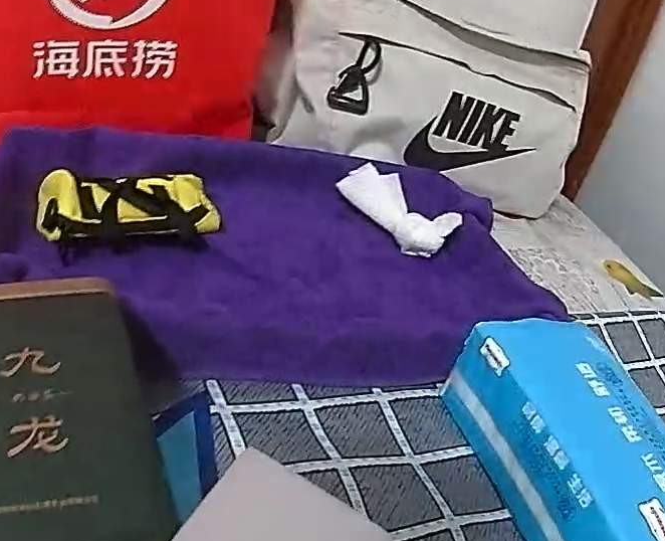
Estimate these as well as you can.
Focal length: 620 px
[request] What is the direct line distance between the surface at (608, 180) and the surface at (607, 193) in centimetres? Tell me briefly.
[reply] Around 1.8 centimeters, point to point.
[request] Is it the surface at (652, 512) or the surface at (607, 193) that's farther from the camera? Answer in a sentence.
[reply] The surface at (607, 193) is farther.
[request] How far into the scene is the surface at (392, 118), counting from the camera in centimetres? Tell me briefly.
[reply] About 48.5 centimeters from the camera.
